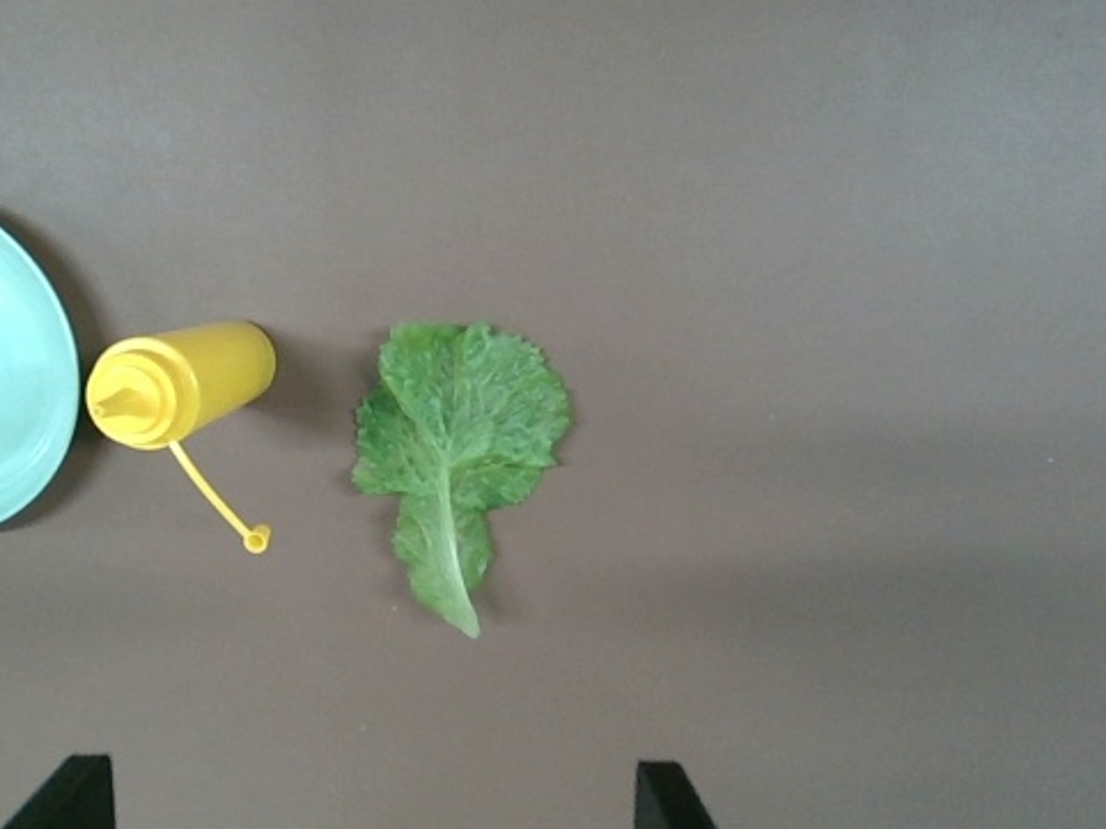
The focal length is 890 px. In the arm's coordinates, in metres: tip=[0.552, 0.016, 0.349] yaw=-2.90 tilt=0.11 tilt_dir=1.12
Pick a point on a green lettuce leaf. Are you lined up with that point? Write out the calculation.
Green lettuce leaf: at (464, 421)
Spot straight below the gripper: (458, 446)
Error right in the picture ≈ 0.003 m
Error up in the picture ≈ 0.013 m
Picture right, in the arm's axes = (cos(yaw), sin(yaw)) = (cos(-2.90), sin(-2.90)) = (-0.971, -0.239)
Picture up, in the arm's axes = (-sin(yaw), cos(yaw)) = (0.239, -0.971)
Move = error right × picture right + error up × picture up = 0.003 × (-0.971, -0.239) + 0.013 × (0.239, -0.971) = (0.000, -0.013) m
Goal = tip + move = (0.552, 0.016) + (0.000, -0.013) = (0.552, 0.003) m
Length of the move = √(0.000² + (-0.013)²) = 0.013 m
Lined up (within 0.02 m)? 0.013 < 0.02, so yes
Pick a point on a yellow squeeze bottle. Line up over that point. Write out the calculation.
Yellow squeeze bottle: at (157, 386)
Spot straight below the gripper: (458, 446)
Error right in the picture ≈ -0.117 m
Error up in the picture ≈ 0.049 m
Picture right, in the arm's axes = (cos(yaw), sin(yaw)) = (cos(-2.90), sin(-2.90)) = (-0.971, -0.239)
Picture up, in the arm's axes = (-sin(yaw), cos(yaw)) = (0.239, -0.971)
Move = error right × picture right + error up × picture up = -0.117 × (-0.971, -0.239) + 0.049 × (0.239, -0.971) = (0.125, -0.020) m
Goal = tip + move = (0.552, 0.016) + (0.125, -0.020) = (0.677, -0.004) m
Length of the move = √(0.125² + (-0.020)²) = 0.127 m
Lined up before the move (within 0.02 m)? 0.127 ≥ 0.02, so no
